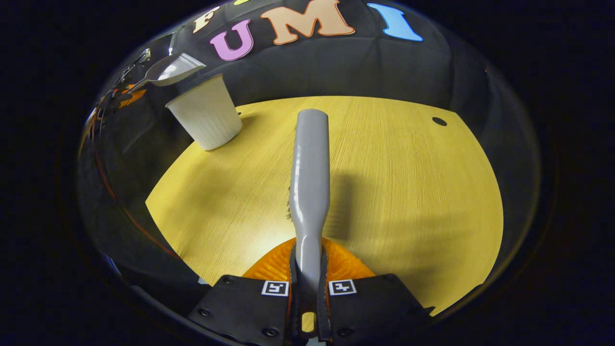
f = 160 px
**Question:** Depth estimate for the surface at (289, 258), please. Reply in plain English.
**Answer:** The distance between the lens and the surface at (289, 258) is 10.0 centimetres.

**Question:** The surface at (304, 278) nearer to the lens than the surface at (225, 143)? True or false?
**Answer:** True

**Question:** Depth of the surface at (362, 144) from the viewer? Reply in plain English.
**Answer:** The surface at (362, 144) has a depth from the camera of 21.5 centimetres.

